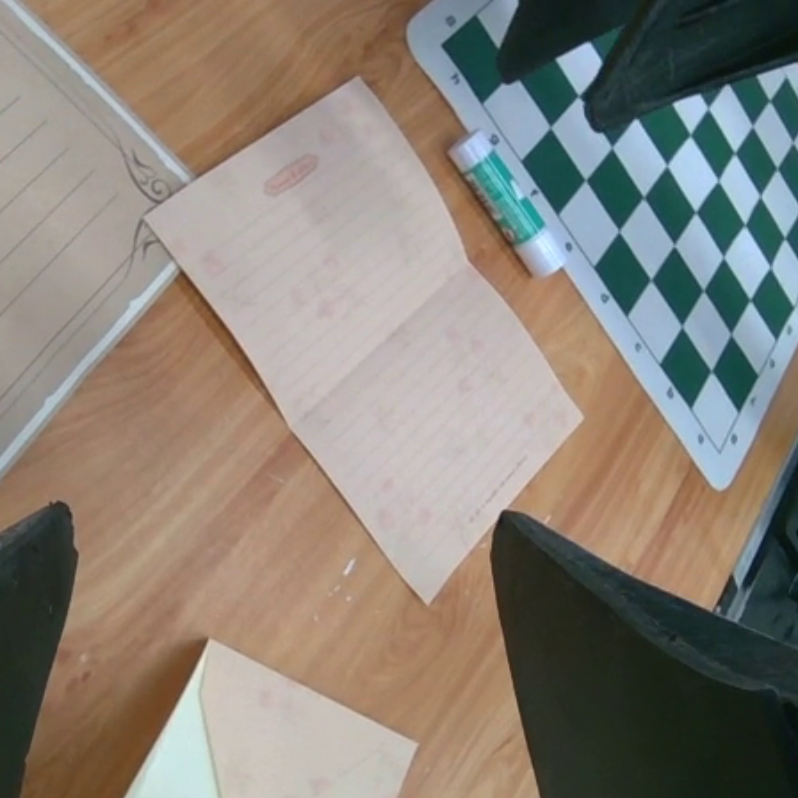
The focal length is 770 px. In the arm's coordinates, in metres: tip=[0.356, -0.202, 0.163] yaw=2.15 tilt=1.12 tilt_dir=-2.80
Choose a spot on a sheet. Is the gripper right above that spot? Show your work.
Sheet: pixel (310, 236)
Where the gripper would land: (93, 545)
Gap right in the image ≈ 0.085 m
Gap up in the image ≈ 0.137 m
Image right, in the arm's axes = (cos(yaw), sin(yaw)) = (cos(2.15), sin(2.15)) = (-0.547, 0.837)
Image up, in the arm's axes = (-sin(yaw), cos(yaw)) = (-0.837, -0.547)
Move = gap right × image right + gap up × image up = 0.085 × (-0.547, 0.837) + 0.137 × (-0.837, -0.547) = (-0.161, -0.004) m
Target = tip + move = (0.356, -0.202) + (-0.161, -0.004) = (0.195, -0.206) m
Length of the move = √((-0.161)² + (-0.004)²) = 0.161 m
Lined up (within 0.02 m)? 0.161 ≥ 0.02, so no
